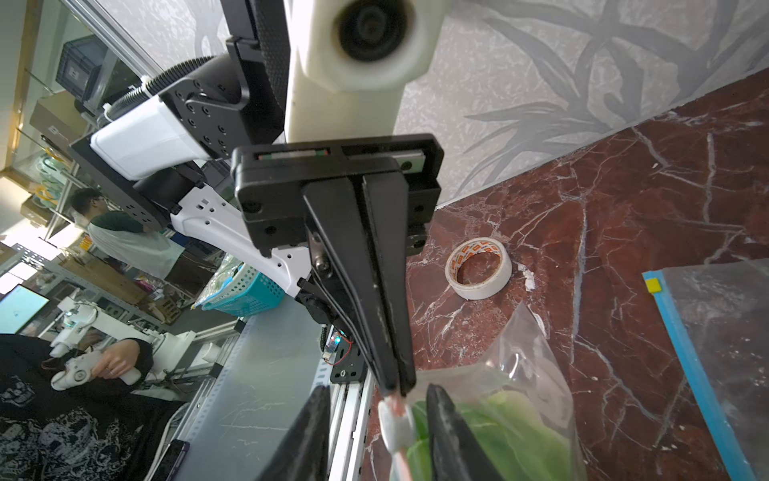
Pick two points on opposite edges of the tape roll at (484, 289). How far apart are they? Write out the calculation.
True size ≈ 9.5 cm
Opposite edges: (464, 242), (492, 295)
Size in pixels = sqrt((492 - 464)^2 + (295 - 242)^2) = 60 px
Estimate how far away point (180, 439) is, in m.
0.592
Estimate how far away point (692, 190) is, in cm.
31.1
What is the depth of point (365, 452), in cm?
35.0
